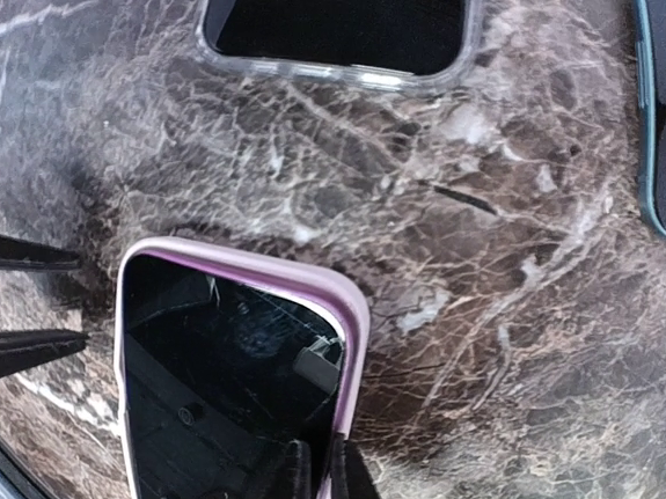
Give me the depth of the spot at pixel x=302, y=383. around 92mm
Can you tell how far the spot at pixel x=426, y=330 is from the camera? around 102mm
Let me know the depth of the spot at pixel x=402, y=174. around 98mm
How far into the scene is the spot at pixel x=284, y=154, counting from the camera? around 104mm
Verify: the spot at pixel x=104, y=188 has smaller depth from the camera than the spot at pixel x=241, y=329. no
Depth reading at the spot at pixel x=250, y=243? around 109mm
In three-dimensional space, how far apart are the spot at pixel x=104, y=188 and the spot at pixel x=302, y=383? around 92mm
